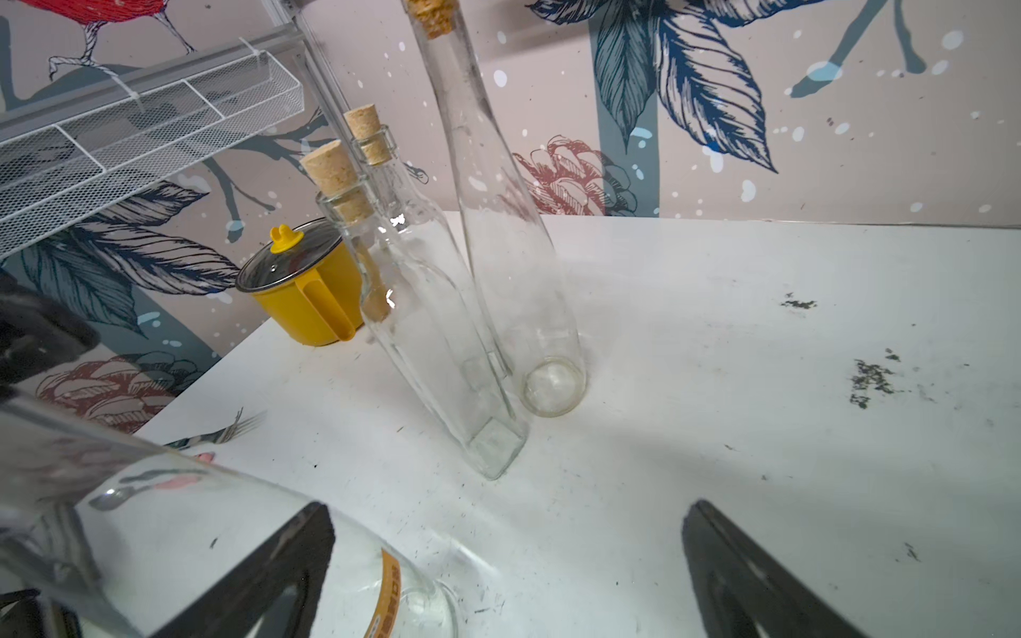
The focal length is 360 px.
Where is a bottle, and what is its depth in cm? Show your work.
Pixel: (416, 315)
Edges: (375, 336), (451, 281)
Span in pixels = √((451 - 375)² + (336 - 281)²) = 94 px
Actual span ≈ 5.8 cm
Depth = focal length × actual span / span in pixels = 360 × 5.8 / 94 = 22.2 cm
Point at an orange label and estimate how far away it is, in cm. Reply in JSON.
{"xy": [384, 616], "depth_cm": 17.4}
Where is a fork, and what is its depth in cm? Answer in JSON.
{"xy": [218, 437], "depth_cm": 47.8}
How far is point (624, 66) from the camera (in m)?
0.469
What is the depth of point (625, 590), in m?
0.248
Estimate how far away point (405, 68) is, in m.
0.638
